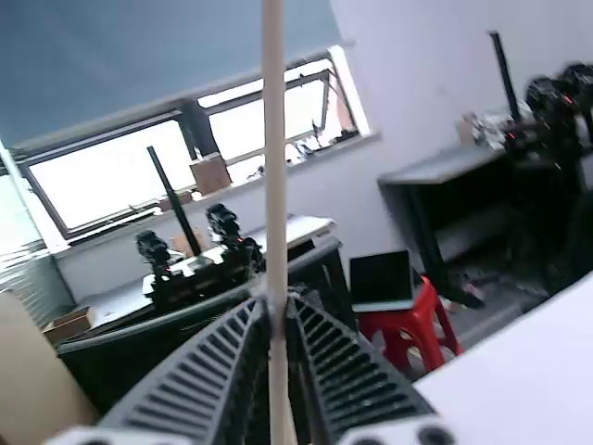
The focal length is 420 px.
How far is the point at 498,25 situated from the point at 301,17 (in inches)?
49.64

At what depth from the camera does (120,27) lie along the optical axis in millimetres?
1919

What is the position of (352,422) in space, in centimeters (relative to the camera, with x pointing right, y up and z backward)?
(1.1, -4.0, -8.4)

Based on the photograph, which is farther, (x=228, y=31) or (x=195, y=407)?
(x=228, y=31)

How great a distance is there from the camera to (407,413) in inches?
3.29

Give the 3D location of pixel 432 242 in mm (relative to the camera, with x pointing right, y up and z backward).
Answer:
(783, -104, -2431)

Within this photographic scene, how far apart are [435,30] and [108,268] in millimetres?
2332

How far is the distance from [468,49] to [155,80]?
1904 millimetres

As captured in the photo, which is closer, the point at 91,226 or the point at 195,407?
the point at 195,407

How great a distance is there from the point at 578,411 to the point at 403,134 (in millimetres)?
2320

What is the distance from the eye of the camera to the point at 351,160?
250.6cm

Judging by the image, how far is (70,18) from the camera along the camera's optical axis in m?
1.85

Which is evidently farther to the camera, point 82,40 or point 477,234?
point 477,234

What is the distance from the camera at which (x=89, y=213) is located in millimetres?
2160

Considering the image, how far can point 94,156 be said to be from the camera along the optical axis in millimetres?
2141

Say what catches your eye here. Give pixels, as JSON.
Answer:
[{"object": "chopstick", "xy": [272, 140]}]

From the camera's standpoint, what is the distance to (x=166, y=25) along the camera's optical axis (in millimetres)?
1978

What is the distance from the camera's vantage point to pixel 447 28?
2.58m
